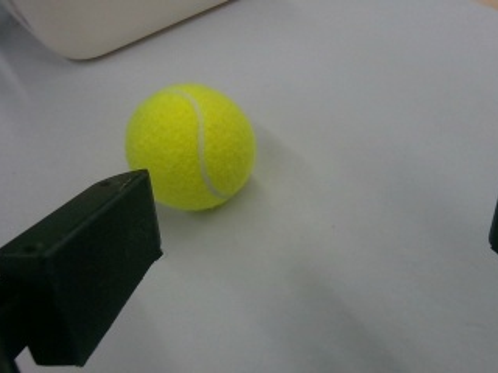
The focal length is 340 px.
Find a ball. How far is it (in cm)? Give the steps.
Pixel: (190, 146)
Endpoints: (151, 95), (232, 195)
Size in pixels = √((232 - 151)² + (195 - 95)²) = 129 px
Physical size ≈ 6.3 cm
Depth = focal length · physical size / size in pixels = 340 · 6.3 / 129 = 16.6 cm
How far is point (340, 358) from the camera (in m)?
0.15
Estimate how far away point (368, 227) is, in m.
0.19
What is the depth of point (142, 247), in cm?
8.1
